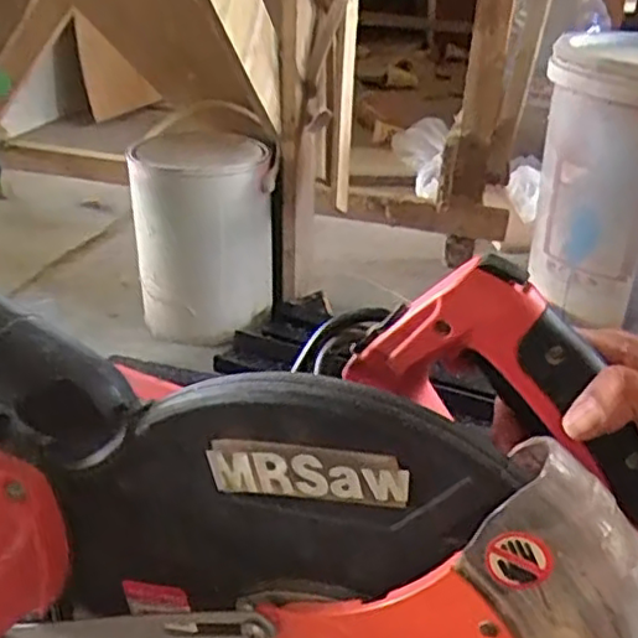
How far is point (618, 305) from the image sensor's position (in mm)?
977

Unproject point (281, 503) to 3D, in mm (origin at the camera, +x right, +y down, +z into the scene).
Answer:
(-15, 78, 319)

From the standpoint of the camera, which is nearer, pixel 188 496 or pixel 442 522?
pixel 442 522

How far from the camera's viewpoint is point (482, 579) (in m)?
0.274

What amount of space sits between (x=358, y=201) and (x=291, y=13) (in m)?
0.363

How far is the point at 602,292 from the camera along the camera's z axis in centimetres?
97.8

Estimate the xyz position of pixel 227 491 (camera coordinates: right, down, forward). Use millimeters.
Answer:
(-39, 74, 325)

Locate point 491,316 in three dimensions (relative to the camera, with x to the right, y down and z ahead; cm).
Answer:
(7.9, -0.1, 33.9)

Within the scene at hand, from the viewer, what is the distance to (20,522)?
1.156 feet

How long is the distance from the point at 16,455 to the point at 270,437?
14.1 cm

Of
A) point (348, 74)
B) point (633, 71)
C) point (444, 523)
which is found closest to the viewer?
point (444, 523)

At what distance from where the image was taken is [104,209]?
1.342 metres

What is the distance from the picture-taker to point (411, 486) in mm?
288

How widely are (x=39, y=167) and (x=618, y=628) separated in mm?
1221

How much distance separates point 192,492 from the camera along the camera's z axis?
33.9cm

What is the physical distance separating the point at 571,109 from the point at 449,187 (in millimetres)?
219

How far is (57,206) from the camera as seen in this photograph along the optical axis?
1351 millimetres

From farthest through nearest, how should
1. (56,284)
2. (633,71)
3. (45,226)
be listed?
(45,226)
(56,284)
(633,71)

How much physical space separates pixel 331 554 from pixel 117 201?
3.634 feet

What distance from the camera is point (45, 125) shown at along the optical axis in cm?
171.0

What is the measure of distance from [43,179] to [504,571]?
1.198 m

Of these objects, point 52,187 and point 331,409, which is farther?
point 52,187

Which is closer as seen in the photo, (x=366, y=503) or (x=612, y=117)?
(x=366, y=503)
